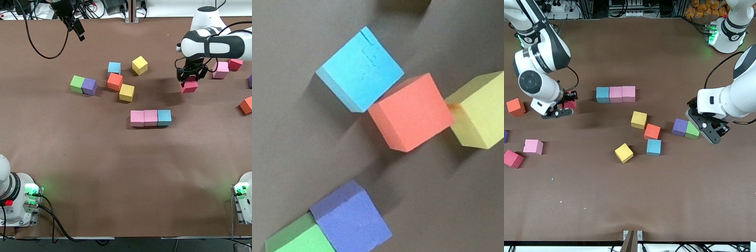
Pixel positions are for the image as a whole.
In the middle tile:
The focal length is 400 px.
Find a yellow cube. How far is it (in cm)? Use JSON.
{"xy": [489, 109], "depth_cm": 42.3}
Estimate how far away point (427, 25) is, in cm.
46.4
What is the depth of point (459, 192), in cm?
48.9
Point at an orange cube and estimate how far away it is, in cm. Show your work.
Pixel: (411, 111)
Opposite edges: (379, 132), (441, 95)
Size in the image = √((441 − 379)² + (132 − 95)²) = 72 px
Actual size ≈ 8.0 cm
Depth = focal length × actual size / size in the image = 400 × 8.0 / 72 = 44.4 cm
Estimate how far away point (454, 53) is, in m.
0.47
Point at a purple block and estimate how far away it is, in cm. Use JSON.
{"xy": [352, 222], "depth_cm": 40.4}
